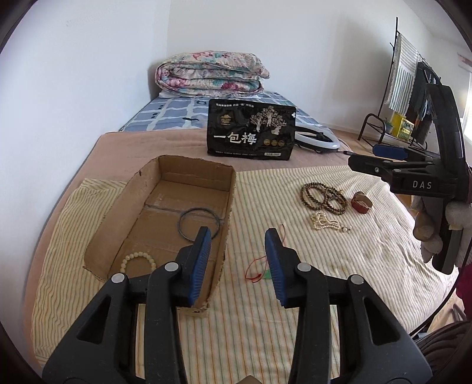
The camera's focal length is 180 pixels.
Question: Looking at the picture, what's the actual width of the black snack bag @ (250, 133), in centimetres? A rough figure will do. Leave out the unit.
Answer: 15

